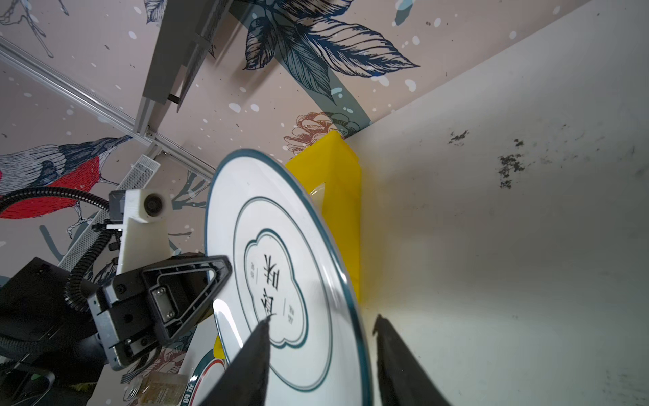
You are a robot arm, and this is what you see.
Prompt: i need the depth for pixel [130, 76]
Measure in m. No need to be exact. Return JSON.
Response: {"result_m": 0.61}

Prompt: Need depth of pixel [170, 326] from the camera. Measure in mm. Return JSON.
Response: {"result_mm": 196}

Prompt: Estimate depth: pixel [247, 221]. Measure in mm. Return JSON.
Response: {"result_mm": 158}

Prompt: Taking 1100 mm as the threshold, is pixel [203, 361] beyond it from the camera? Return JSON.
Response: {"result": false}

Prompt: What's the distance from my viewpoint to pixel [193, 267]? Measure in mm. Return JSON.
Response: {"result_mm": 199}

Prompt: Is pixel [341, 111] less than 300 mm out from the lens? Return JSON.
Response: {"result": false}

